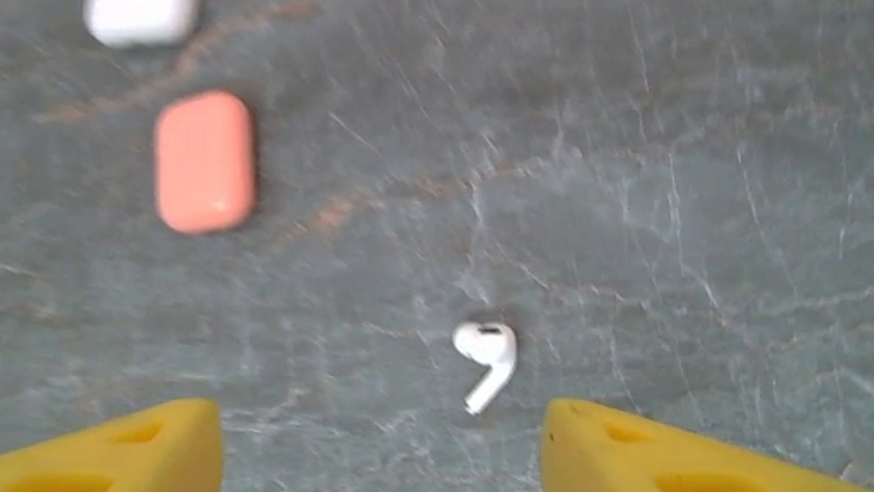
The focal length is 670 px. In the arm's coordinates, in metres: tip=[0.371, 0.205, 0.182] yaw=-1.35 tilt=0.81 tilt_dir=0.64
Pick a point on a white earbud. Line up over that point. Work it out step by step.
White earbud: at (487, 344)
Spot straight below the gripper: (555, 389)
Gap right in the image ≈ -0.020 m
Gap up in the image ≈ 0.015 m
Image right, in the arm's axes = (cos(yaw), sin(yaw)) = (cos(-1.35), sin(-1.35)) = (0.219, -0.976)
Image up, in the arm's axes = (-sin(yaw), cos(yaw)) = (0.976, 0.219)
Move = gap right × image right + gap up × image up = -0.020 × (0.219, -0.976) + 0.015 × (0.976, 0.219) = (0.010, 0.023) m
Goal = tip + move = (0.371, 0.205) + (0.010, 0.023) = (0.381, 0.228) m
Length of the move = √(0.010² + 0.023²) = 0.025 m
Lined up to begin with (within 0.02 m)? 0.025 ≥ 0.02, so no
